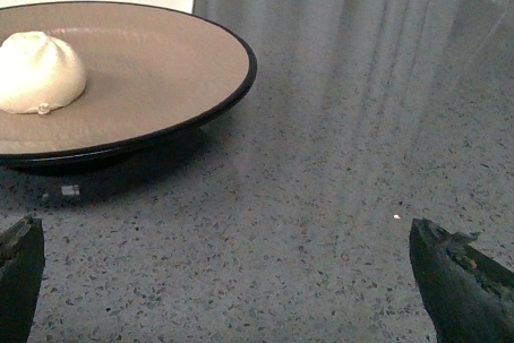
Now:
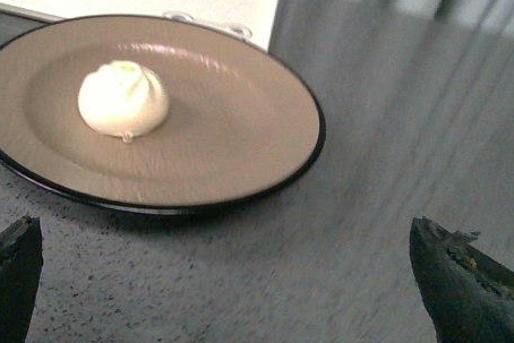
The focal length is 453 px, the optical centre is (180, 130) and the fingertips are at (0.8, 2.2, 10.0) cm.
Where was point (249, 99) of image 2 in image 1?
[174, 57]
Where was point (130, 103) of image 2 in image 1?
[39, 70]
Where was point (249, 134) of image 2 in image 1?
[177, 85]
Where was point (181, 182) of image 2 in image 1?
[106, 134]
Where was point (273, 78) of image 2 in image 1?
[196, 33]
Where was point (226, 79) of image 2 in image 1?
[149, 46]
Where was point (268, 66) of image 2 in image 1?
[189, 23]
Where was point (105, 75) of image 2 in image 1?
[7, 48]
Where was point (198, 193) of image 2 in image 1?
[124, 136]
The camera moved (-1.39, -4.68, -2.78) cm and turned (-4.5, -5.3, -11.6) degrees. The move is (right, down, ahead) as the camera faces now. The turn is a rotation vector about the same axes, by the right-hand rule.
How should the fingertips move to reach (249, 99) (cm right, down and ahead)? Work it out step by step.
In image 1: (174, 57)
Lens distortion: small
Without the rotation = (174, 57) rotated by (4.5, 5.3, 11.6) degrees = (235, 24)
Shift in y = 24 - 99 = -75 px
Pixels from centre = 24 - 130 = -106 px
Depth = (focal length * move down - pixels from centre * move ahead) / shift = (453 * (-4.68) - (-106) * (-2.78)) / (-75) = (-2120.04 - 294.68) / (-75) = -2414.72 / (-75) = 32.2 cm
Right of the camera = (x - centre x) * depth / focal length = (249 - 180) * 32.2 / 453 = 4.9 cm
Down from the camera = (y - centre y) * depth / focal length = (99 - 130) * 32.2 / 453 = -2.2 cm
From the fingertips = (right, down, depth) - fingertips = (4.9, -2.2, 32.2) - (0.8, 2.2, 10.0) = (4.1, -4.4, 22.2) cm
Would closing now pinch that exact spot? no
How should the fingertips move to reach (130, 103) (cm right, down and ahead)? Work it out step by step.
In image 1: (39, 70)
Lens distortion: small
Without the rotation = (39, 70) rotated by (4.5, 5.3, 11.6) degrees = (100, 12)
Shift in y = 12 - 103 = -91 px
Pixels from centre = 12 - 130 = -118 px
Depth = (focal length * move down - pixels from centre * move ahead) / shift = (453 * (-4.68) - (-118) * (-2.78)) / (-91) = (-2120.04 - 328.04) / (-91) = -2448.08 / (-91) = 26.9 cm
Right of the camera = (x - centre x) * depth / focal length = (130 - 180) * 26.9 / 453 = -3.0 cm
Down from the camera = (y - centre y) * depth / focal length = (103 - 130) * 26.9 / 453 = -1.6 cm
From the fingertips = (right, down, depth) - fingertips = (-3.0, -1.6, 26.9) - (0.8, 2.2, 10.0) = (-3.8, -3.8, 16.9) cm
Would closing now pinch that exact spot? no
